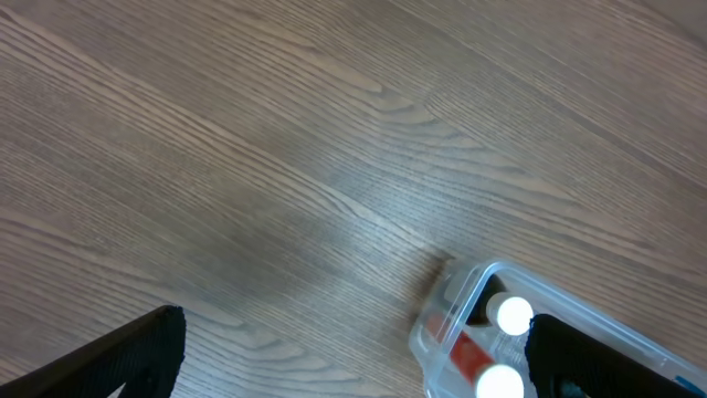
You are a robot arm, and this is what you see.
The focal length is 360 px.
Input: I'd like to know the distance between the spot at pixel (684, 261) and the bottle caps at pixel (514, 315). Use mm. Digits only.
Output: 314
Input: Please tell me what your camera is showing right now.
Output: I see a brown wood-grain surface with a clear plastic container at the lower right holding white-capped items, and the black tips of my gripper at the bottom edge.
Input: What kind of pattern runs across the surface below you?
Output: Streaky wood grain
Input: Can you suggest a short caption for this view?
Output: Clear container on a wooden surface
